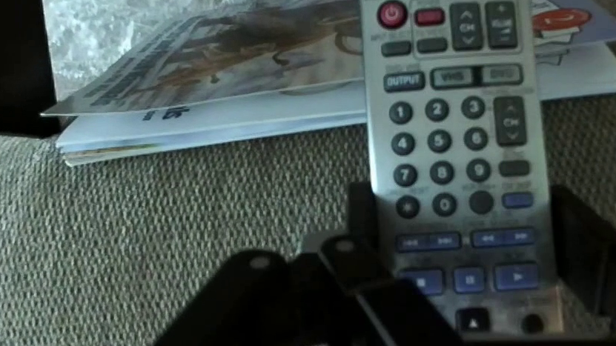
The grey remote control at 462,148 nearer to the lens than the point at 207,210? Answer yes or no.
Yes
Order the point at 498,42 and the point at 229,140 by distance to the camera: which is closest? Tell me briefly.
Should be the point at 498,42.
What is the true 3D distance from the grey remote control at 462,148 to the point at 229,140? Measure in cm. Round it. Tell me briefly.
I get 11 cm.
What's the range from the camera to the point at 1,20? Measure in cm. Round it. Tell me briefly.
27 cm or so.
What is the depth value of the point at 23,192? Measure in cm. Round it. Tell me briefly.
It's about 26 cm away.
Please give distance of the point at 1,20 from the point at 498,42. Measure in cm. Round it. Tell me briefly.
Best guess: 23 cm.
